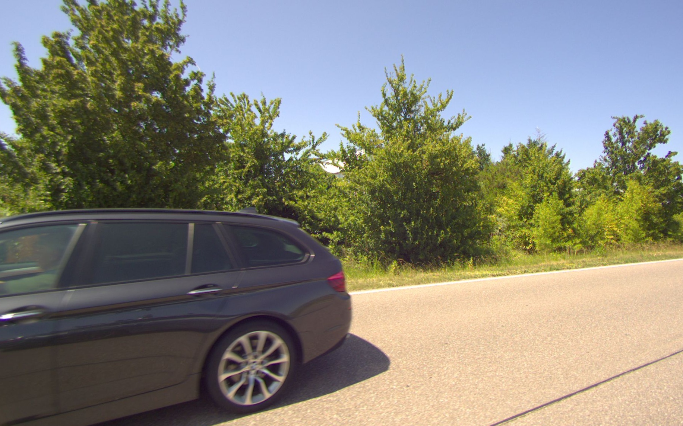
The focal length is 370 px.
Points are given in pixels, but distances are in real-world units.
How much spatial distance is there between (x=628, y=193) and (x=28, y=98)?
27.8 m

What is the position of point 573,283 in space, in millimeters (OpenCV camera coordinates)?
(5087, 1484, 7926)

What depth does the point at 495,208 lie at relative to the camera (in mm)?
20670

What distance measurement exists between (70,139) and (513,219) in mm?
19173

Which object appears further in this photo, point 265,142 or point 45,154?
point 265,142

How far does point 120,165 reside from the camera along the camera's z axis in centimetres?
841

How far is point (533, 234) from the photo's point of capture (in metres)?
18.1

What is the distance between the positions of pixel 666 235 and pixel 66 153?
29833 mm

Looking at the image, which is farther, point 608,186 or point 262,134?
point 608,186

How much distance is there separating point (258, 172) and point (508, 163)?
16.6m

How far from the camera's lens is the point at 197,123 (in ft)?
30.5

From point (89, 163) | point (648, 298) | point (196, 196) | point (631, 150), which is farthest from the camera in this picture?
point (631, 150)

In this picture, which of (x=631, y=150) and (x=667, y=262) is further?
(x=631, y=150)

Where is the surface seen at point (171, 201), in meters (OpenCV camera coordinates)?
(-4.36, -0.28, 9.51)

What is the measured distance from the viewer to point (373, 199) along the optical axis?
40.4 ft

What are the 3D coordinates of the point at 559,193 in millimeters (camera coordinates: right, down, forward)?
(11233, -977, 18658)

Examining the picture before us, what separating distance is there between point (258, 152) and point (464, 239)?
30.0 ft

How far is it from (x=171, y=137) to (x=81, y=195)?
7.55 ft

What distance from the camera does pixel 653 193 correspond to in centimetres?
2369

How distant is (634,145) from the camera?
23.7 m

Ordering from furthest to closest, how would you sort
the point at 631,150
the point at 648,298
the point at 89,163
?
the point at 631,150
the point at 89,163
the point at 648,298

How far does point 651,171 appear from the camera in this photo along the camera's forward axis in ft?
74.6

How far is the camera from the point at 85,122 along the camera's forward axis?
27.3 ft
